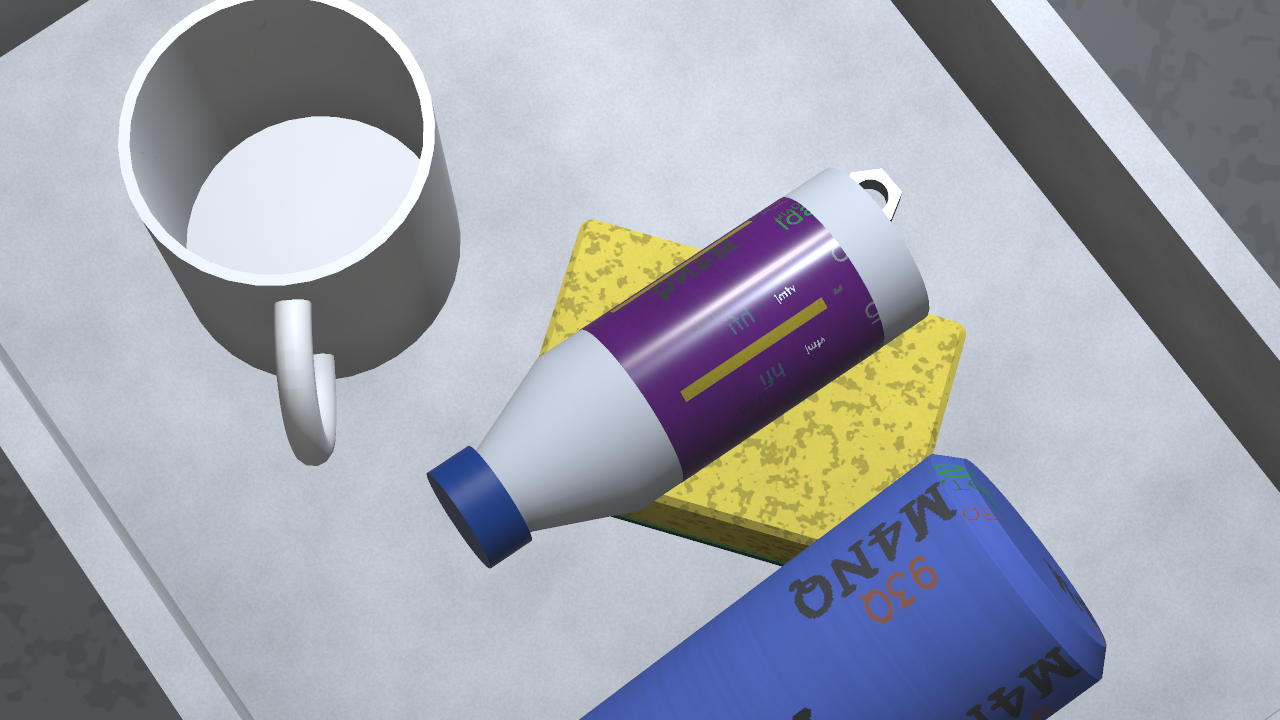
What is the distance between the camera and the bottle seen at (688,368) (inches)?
approximately 28.7 inches
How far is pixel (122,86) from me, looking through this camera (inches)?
approximately 33.4 inches
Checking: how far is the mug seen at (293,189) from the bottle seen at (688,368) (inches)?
approximately 6.5 inches
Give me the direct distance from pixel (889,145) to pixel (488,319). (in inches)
approximately 5.1 inches
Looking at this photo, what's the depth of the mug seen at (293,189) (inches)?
approximately 32.9 inches
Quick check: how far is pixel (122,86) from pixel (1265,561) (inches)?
approximately 14.3 inches
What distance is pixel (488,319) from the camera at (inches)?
approximately 32.6 inches
